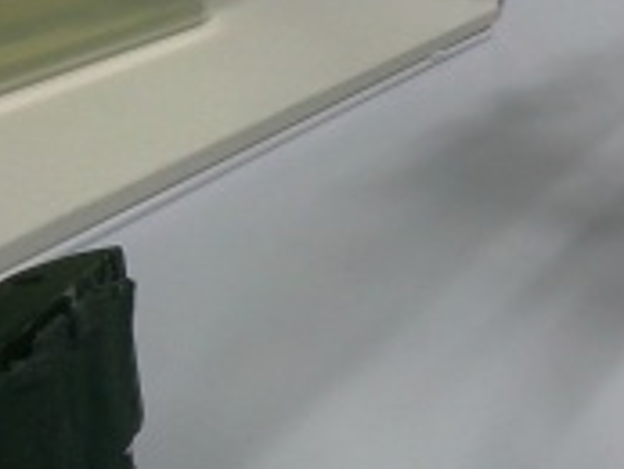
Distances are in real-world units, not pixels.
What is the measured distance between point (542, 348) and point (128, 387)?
0.180 m

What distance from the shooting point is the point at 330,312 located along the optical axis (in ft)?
0.781

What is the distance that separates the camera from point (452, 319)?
0.242 meters

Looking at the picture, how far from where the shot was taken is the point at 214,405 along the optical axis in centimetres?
20.8

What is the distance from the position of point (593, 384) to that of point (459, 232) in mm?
73

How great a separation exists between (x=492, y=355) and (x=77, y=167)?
0.138 m

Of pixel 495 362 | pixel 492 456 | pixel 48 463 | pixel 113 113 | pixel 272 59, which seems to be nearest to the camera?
pixel 48 463

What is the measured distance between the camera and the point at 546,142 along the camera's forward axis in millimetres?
328

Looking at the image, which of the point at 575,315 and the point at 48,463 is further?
the point at 575,315

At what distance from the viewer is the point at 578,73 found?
381 mm

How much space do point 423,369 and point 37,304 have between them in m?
0.166

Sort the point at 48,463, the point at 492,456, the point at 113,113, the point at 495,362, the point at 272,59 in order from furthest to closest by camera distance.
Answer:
the point at 272,59 → the point at 113,113 → the point at 495,362 → the point at 492,456 → the point at 48,463

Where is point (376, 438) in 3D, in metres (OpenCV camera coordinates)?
(0.018, 0.054, 0.206)

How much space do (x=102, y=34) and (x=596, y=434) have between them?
21.0cm

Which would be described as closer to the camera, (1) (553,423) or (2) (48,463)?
(2) (48,463)

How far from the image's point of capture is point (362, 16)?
1.158 ft

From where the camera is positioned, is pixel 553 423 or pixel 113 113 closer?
pixel 553 423

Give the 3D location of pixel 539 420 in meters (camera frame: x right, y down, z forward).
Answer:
(0.066, 0.054, 0.217)

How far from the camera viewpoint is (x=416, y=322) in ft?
0.786

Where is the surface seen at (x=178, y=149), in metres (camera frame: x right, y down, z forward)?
(-0.042, -0.027, 0.264)

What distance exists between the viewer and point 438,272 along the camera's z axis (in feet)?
0.845

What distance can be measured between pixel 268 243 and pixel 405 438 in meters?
0.081

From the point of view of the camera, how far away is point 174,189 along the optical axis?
0.866 ft
